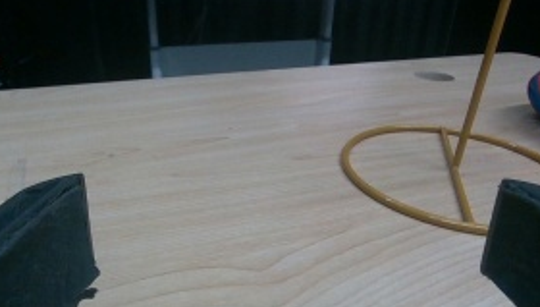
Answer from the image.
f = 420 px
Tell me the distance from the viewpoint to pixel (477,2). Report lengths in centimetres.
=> approximately 149.2 centimetres
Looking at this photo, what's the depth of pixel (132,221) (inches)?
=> approximately 9.3 inches
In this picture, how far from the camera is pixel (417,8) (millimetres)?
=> approximately 2426 millimetres
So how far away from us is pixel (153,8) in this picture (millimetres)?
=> approximately 1554 millimetres
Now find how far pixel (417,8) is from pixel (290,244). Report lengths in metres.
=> approximately 2.497 metres
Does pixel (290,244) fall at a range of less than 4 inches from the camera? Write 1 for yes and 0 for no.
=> 0
